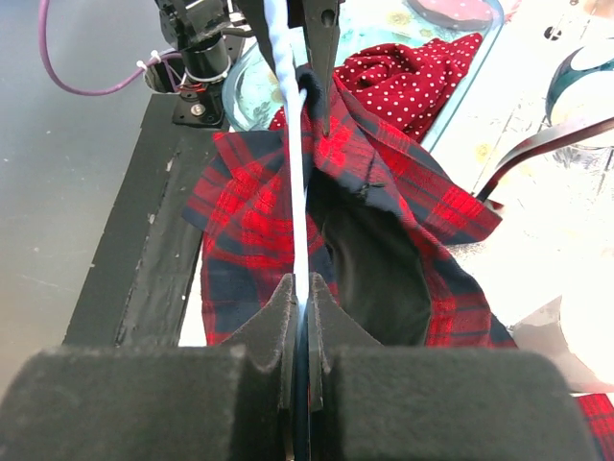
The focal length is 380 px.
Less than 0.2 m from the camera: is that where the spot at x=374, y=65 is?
No.
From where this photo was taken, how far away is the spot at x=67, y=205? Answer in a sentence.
Seen from the camera, the spot at x=67, y=205 lies at a depth of 46.6 cm.
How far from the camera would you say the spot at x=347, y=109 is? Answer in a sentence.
Relative to the camera, the spot at x=347, y=109 sits at a depth of 30.7 cm.
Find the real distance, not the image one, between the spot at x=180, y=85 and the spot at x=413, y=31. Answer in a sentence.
The vector from the spot at x=180, y=85 to the spot at x=413, y=31 has a length of 36.5 cm.
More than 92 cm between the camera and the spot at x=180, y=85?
No.
